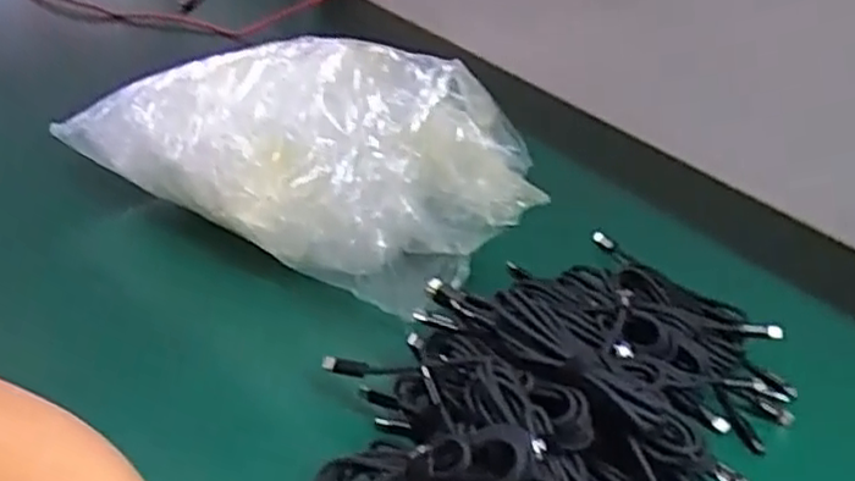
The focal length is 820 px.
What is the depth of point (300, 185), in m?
0.52
